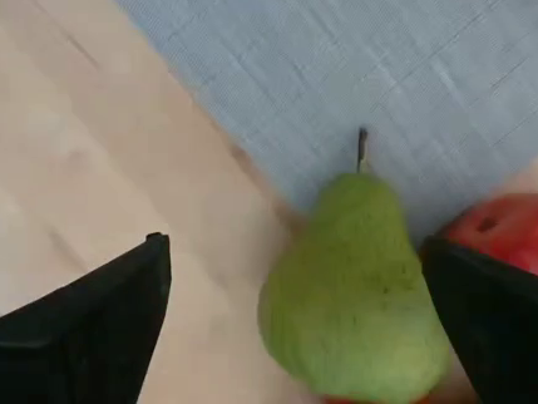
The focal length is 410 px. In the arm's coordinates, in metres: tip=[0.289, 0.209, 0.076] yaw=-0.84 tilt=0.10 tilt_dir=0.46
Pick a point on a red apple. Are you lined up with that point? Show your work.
Red apple: at (532, 228)
Where the gripper would land: (283, 172)
Gap right in the image ≈ 0.096 m
Gap up in the image ≈ -0.014 m
Image right, in the arm's axes = (cos(yaw), sin(yaw)) = (cos(-0.84), sin(-0.84)) = (0.667, -0.745)
Image up, in the arm's axes = (-sin(yaw), cos(yaw)) = (0.745, 0.667)
Move = gap right × image right + gap up × image up = 0.096 × (0.667, -0.745) + (-0.014) × (0.745, 0.667) = (0.054, -0.081) m
Goal = tip + move = (0.289, 0.209) + (0.054, -0.081) = (0.343, 0.128) m
Distance to move = √(0.054² + (-0.081)²) = 0.097 m
Lined up (within 0.02 m)? 0.097 ≥ 0.02, so no
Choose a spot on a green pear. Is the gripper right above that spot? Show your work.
Green pear: at (353, 334)
Where the gripper would land: (283, 172)
Gap right in the image ≈ 0.021 m
Gap up in the image ≈ -0.041 m
Image right, in the arm's axes = (cos(yaw), sin(yaw)) = (cos(-0.84), sin(-0.84)) = (0.667, -0.745)
Image up, in the arm's axes = (-sin(yaw), cos(yaw)) = (0.745, 0.667)
Move = gap right × image right + gap up × image up = 0.021 × (0.667, -0.745) + (-0.041) × (0.745, 0.667) = (-0.017, -0.043) m
Goal = tip + move = (0.289, 0.209) + (-0.017, -0.043) = (0.272, 0.166) m
Distance to move = √((-0.017)² + (-0.043)²) = 0.046 m
Lined up (within 0.02 m)? 0.046 ≥ 0.02, so no
